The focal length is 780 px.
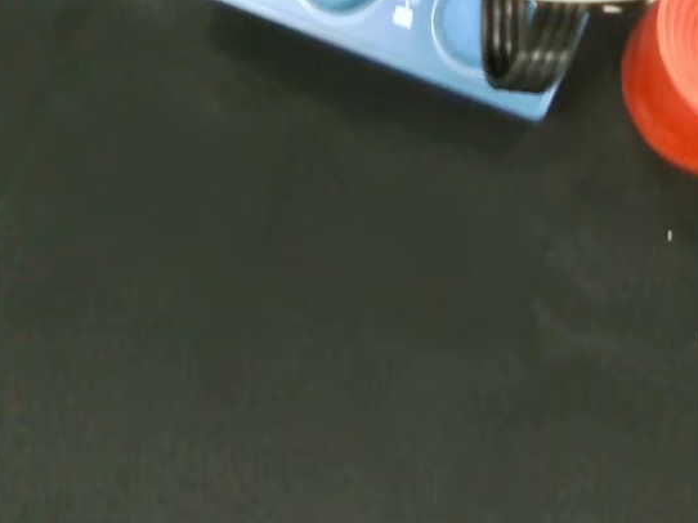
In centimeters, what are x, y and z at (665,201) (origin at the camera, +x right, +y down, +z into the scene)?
(13.7, -2.6, 34.0)

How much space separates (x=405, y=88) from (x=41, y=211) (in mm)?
170

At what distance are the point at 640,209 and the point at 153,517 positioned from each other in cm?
24.6

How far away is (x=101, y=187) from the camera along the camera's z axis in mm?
354

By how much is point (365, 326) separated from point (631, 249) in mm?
120

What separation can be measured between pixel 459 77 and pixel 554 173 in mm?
62

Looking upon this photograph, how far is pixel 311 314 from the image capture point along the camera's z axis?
0.342 meters

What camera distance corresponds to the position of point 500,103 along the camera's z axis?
0.331 m

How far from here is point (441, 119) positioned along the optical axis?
0.350 metres

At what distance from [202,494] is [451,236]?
153 mm

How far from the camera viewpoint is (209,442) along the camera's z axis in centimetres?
33.8

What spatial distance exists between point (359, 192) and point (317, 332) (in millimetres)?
65

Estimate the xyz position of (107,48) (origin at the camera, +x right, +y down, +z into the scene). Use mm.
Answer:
(-109, -97, 362)

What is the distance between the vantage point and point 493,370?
33.6 cm

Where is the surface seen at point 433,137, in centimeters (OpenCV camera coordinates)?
(3.8, -5.5, 34.9)

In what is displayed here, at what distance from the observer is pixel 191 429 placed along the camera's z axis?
0.339m

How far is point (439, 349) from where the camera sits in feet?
1.108

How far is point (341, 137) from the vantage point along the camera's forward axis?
35.1cm
